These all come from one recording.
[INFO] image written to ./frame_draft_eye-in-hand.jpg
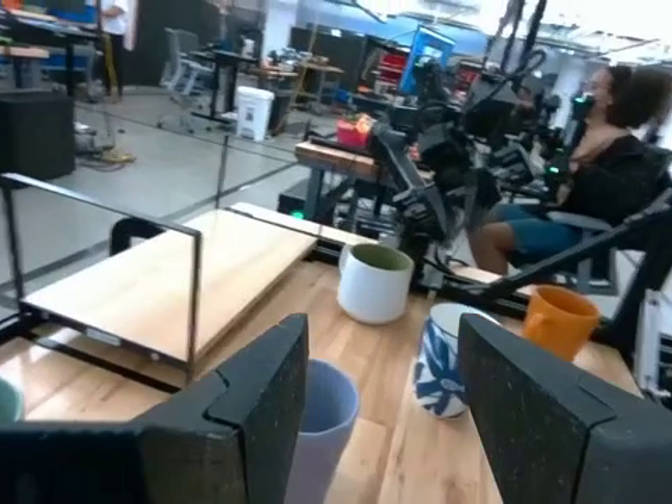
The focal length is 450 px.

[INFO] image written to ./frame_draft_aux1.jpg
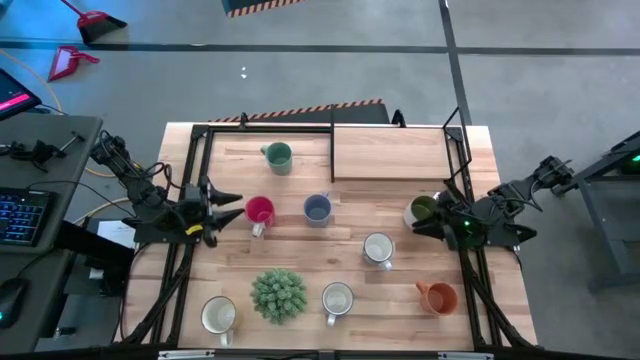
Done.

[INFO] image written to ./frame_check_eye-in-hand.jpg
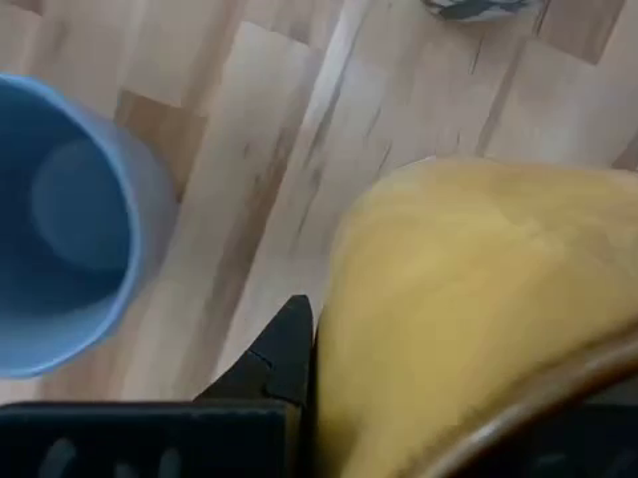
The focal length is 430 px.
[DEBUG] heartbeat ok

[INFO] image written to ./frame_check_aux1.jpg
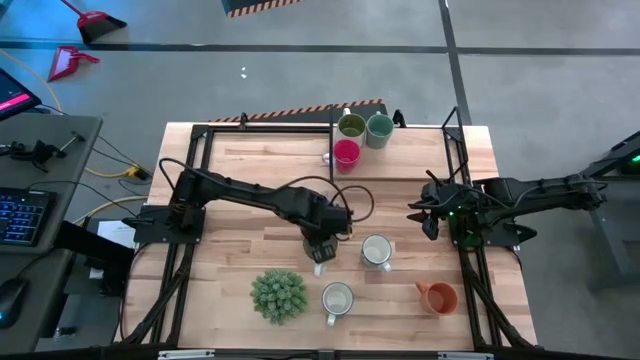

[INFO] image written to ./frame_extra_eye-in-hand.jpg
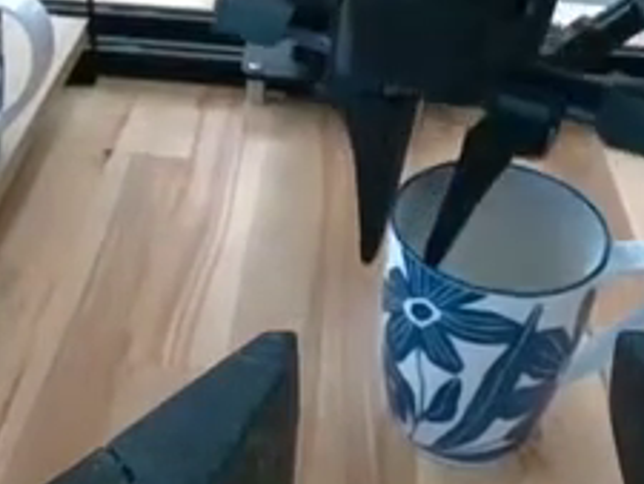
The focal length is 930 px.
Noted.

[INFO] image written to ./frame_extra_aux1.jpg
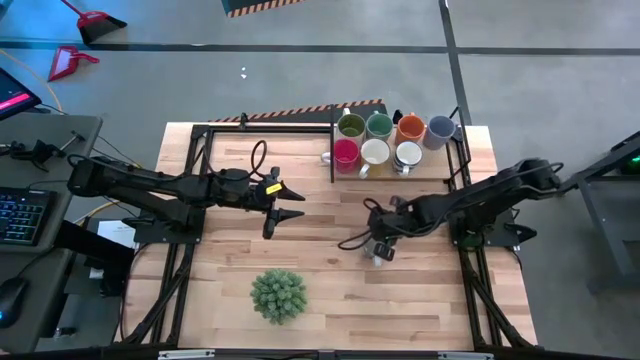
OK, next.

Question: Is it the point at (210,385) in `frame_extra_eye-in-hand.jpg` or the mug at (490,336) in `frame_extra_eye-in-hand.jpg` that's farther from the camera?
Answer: the mug at (490,336) in `frame_extra_eye-in-hand.jpg`

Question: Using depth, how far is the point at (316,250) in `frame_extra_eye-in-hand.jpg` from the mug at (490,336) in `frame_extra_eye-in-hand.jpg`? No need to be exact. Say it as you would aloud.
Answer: eighteen centimetres

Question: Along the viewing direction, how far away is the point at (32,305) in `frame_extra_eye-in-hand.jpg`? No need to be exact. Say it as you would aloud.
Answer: forty-six centimetres

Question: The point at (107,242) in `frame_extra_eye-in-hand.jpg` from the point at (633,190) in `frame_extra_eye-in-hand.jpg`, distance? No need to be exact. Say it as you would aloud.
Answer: thirty-two centimetres

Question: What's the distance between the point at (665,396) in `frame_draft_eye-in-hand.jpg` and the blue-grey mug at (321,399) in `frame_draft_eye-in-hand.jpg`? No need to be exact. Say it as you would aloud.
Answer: sixty-one centimetres

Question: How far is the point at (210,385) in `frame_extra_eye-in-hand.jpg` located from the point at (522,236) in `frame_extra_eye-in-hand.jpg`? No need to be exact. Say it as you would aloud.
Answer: thirty-one centimetres

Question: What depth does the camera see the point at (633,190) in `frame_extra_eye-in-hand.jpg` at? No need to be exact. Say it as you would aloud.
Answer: fifty-six centimetres

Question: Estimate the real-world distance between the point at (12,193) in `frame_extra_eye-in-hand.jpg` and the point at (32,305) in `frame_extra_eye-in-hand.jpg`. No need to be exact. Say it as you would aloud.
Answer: ten centimetres

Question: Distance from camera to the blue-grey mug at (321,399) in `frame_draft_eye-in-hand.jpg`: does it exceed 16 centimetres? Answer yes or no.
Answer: yes

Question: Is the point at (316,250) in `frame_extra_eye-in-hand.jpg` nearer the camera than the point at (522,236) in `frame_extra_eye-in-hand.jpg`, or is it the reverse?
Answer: the point at (522,236) in `frame_extra_eye-in-hand.jpg`

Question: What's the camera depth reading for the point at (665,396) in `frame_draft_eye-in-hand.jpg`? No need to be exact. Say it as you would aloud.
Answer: sixty-eight centimetres

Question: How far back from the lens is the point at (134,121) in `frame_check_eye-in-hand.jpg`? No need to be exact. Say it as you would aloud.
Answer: twenty centimetres

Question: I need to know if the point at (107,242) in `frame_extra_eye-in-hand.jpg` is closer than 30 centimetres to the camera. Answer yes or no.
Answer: no

